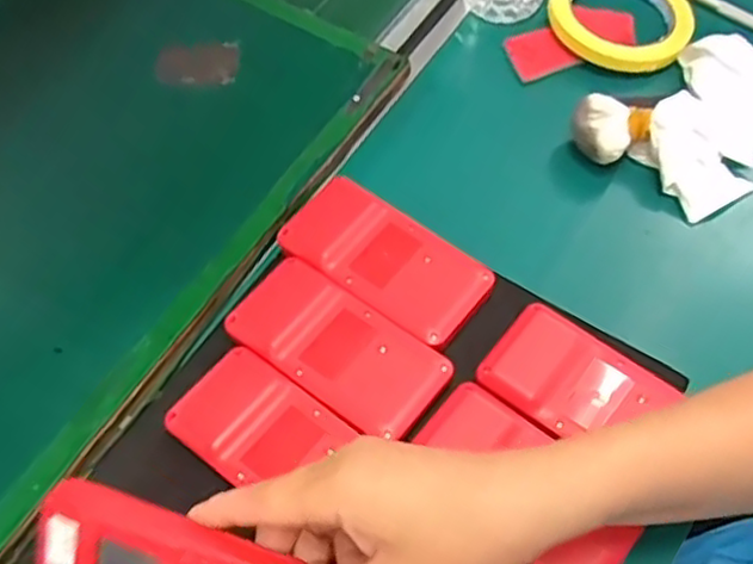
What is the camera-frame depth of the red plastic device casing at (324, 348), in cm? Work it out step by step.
Opposite edges: (250, 291), (425, 409)
Actual size parallel to the image plane ≈ 11.8 cm
Apparent size = √((425 - 250)² + (409 - 291)²) = 211 px
Focal length ≈ 780 px
Depth = focal length × actual size / apparent size = 780 × 11.8 / 211 = 43.6 cm
